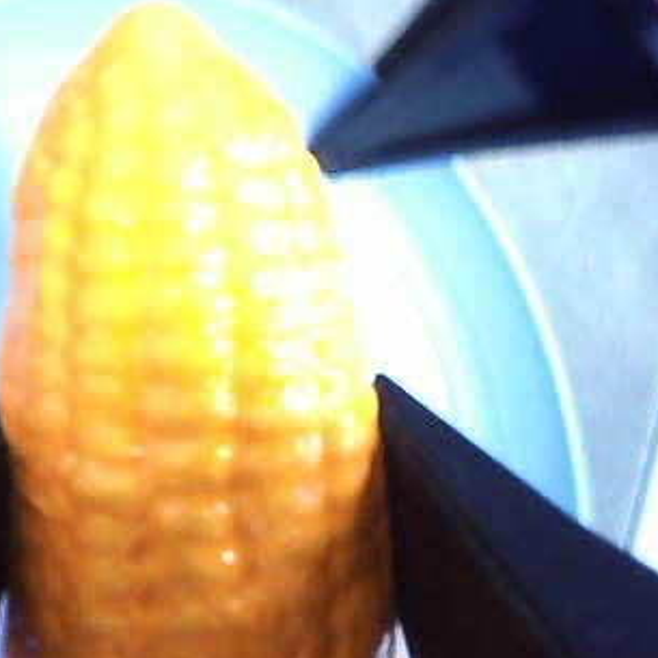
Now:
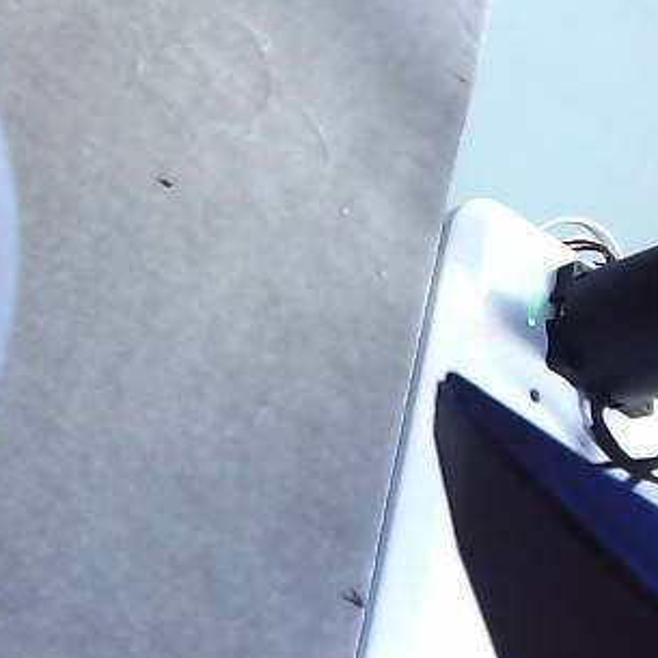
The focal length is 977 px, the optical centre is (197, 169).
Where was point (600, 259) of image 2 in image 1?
out of view
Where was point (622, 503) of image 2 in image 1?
on the gripper
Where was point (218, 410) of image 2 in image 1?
hidden
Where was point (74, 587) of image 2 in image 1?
hidden
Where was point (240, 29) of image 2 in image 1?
hidden
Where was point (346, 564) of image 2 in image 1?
hidden
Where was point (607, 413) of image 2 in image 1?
out of view
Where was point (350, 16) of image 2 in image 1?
hidden
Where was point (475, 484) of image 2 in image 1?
on the gripper
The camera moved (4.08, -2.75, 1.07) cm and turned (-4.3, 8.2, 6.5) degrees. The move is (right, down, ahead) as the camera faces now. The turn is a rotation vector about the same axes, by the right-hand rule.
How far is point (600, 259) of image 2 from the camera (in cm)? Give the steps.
Match in image 1: out of view, so can't triangulate
Estimated depth ≈ 47.2 cm
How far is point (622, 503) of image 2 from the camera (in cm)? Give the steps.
Match in image 1: it moves with the camera, so can't triangulate
Estimated depth ≈ 8.8 cm
